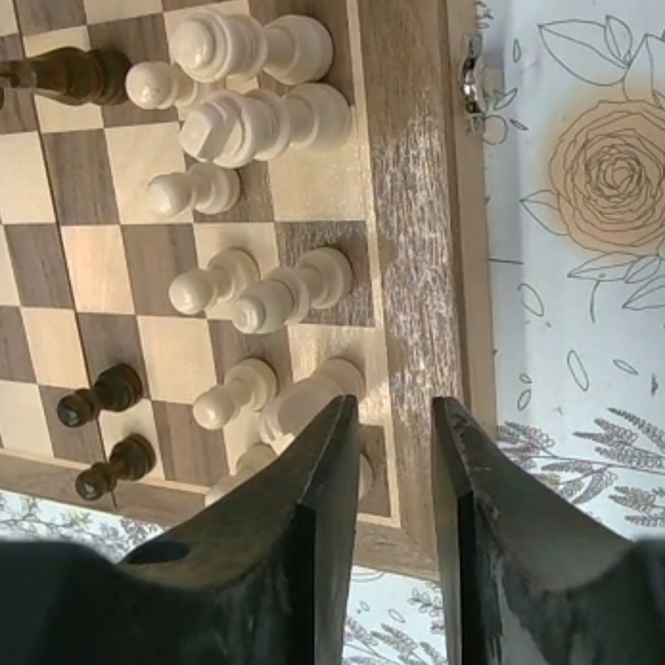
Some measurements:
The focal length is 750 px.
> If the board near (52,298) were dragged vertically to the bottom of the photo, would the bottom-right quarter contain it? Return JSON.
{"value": "no"}
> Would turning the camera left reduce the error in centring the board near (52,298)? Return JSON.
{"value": "yes"}
